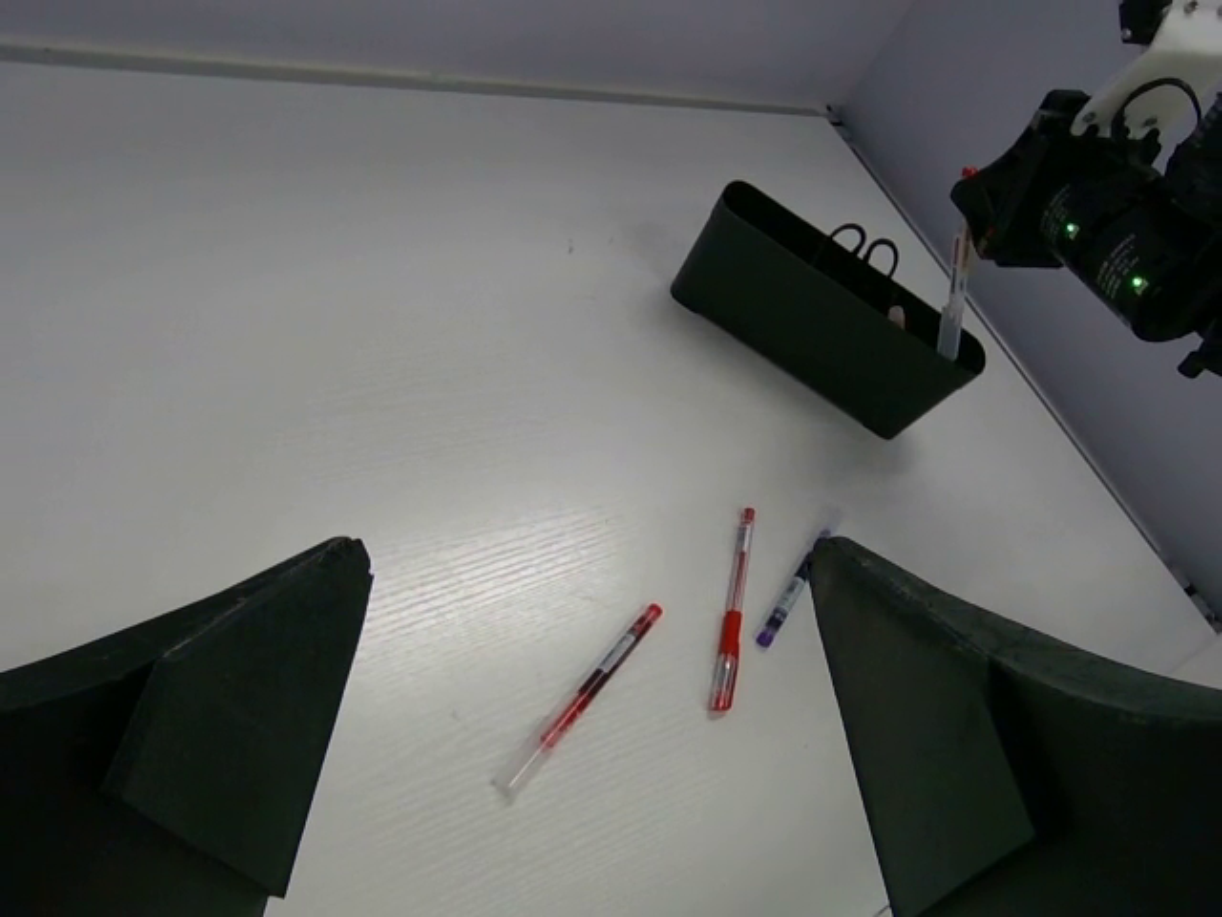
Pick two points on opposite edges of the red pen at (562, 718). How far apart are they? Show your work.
True size ≈ 13.9 cm
Opposite edges: (503, 790), (657, 605)
Size in the image = √((657 - 503)² + (790 - 605)²) = 241 px
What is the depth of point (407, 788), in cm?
36.0
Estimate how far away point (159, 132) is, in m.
0.51
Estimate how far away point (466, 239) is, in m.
0.57
